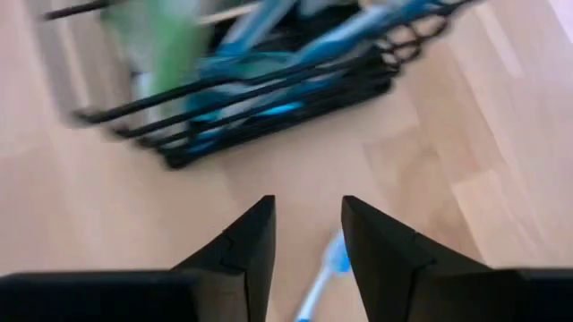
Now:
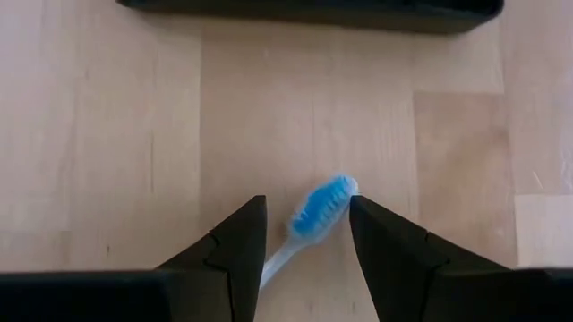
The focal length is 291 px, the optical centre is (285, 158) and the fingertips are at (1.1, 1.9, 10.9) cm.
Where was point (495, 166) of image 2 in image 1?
[430, 171]
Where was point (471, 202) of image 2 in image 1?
[424, 201]
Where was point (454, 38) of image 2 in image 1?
[376, 100]
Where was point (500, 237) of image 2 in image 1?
[451, 216]
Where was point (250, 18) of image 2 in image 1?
[249, 141]
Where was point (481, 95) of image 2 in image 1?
[407, 130]
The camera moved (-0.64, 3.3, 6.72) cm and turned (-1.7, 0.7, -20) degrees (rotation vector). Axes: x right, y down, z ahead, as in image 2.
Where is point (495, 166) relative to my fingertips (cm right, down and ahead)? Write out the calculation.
Match in image 1: (430, 171)
Lens distortion: small
With the camera's turn undone = (430, 171) rotated by (1.7, -0.7, 20) degrees = (414, 210)
Parallax in x = 414 − 495 = -81 px
Pixels from centre = 414 − 285 = 129 px
Depth = (focal length × move right − pixels from centre × move ahead) / parallax = (291 × (-0.64) − 129 × 6.72) / (-81) = (-186.24 − 866.88) / (-81) = -1053.12 / (-81) = 13.0 cm
Right of the camera = (x − centre x) × depth / focal length = (495 − 285) × 13.0 / 291 = 9.4 cm
Down from the camera = (y − centre y) × depth / focal length = (166 − 158) × 13.0 / 291 = 0.4 cm
From the fingertips = (right, down, depth) − fingertips = (9.4, 0.4, 13.0) − (1.1, 1.9, 10.9) = (8.3, -1.5, 2.1) cm
Would closing now pinch that exact spot? no
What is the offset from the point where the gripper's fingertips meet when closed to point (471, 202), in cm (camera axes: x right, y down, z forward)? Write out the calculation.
Match in image 1: (424, 201)
Lens distortion: small
With the camera's turn undone = (424, 201) rotated by (1.7, -0.7, 20) degrees = (398, 236)
Parallax in x = 398 − 471 = -73 px
Pixels from centre = 398 − 285 = 113 px
Depth = (focal length × move right − pixels from centre × move ahead) / parallax = (291 × (-0.64) − 113 × 6.72) / (-73) = (-186.24 − 759.36) / (-73) = -945.6 / (-73) = 13.0 cm
Right of the camera = (x − centre x) × depth / focal length = (471 − 285) × 13.0 / 291 = 8.3 cm
Down from the camera = (y − centre y) × depth / focal length = (202 − 158) × 13.0 / 291 = 2.0 cm
From the fingertips = (right, down, depth) − fingertips = (8.3, 2.0, 13.0) − (1.1, 1.9, 10.9) = (7.2, 0.1, 2.1) cm
Would closing now pinch that exact spot? no
